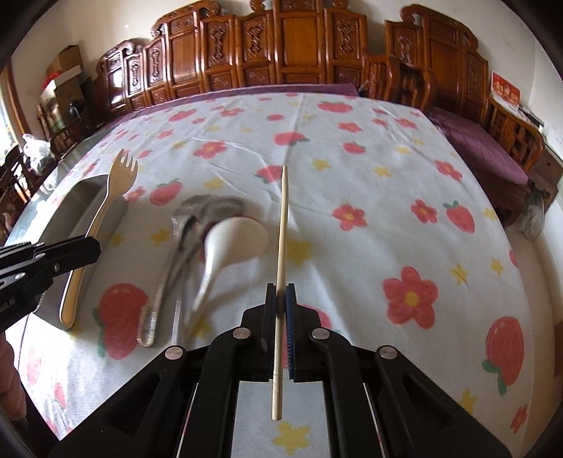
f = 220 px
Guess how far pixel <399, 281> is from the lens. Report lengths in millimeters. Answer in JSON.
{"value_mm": 161}

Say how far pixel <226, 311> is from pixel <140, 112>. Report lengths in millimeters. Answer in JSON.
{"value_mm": 1509}

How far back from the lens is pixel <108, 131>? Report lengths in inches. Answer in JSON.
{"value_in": 22.3}

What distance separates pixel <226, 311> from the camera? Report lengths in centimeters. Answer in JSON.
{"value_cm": 15.8}

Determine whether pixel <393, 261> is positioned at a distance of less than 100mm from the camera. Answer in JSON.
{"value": false}

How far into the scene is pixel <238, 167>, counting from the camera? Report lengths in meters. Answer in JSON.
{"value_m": 0.273}

